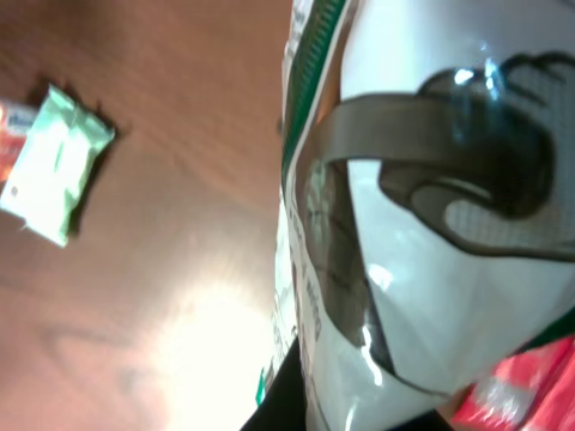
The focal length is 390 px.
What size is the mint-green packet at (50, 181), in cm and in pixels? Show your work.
True size ≈ 13.3 cm
Opposite edges: (29, 228), (83, 109)
Size in pixels = sqrt((83 - 29)^2 + (228 - 109)^2) = 131 px
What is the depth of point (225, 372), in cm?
38.5
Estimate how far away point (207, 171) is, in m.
0.38
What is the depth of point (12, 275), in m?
0.41
